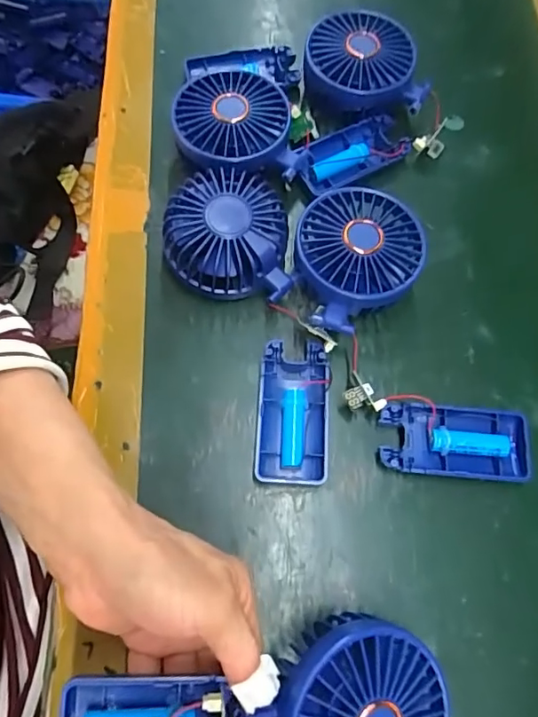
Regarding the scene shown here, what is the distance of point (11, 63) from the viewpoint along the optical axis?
3.510 ft

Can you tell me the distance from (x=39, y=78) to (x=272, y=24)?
30.51 inches

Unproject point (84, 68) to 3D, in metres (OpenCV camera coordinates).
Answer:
(-0.384, -0.604, 1.101)

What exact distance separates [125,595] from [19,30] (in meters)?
1.282

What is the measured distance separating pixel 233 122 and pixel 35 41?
101.2 centimetres

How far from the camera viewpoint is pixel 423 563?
32.1cm

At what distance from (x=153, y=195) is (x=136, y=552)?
0.926 feet

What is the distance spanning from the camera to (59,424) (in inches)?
10.18

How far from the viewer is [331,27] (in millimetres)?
421

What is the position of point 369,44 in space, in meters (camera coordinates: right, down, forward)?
(0.079, -0.246, 0.415)

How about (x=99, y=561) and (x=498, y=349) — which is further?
(x=498, y=349)

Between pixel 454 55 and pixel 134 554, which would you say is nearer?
pixel 134 554

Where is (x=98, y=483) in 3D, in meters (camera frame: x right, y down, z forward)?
(-0.077, 0.056, 0.238)

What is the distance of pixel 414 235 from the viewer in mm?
359

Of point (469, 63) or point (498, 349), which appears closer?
point (498, 349)

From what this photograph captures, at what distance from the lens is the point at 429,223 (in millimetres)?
408

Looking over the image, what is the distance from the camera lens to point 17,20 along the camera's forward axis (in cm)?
111.6

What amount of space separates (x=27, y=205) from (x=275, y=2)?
13.75 inches

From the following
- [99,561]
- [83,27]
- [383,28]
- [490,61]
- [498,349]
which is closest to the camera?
[99,561]

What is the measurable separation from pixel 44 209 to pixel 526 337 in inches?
21.06

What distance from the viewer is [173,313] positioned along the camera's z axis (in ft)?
1.229

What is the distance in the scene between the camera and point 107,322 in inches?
14.51

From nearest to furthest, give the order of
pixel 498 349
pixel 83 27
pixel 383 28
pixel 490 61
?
1. pixel 498 349
2. pixel 383 28
3. pixel 490 61
4. pixel 83 27
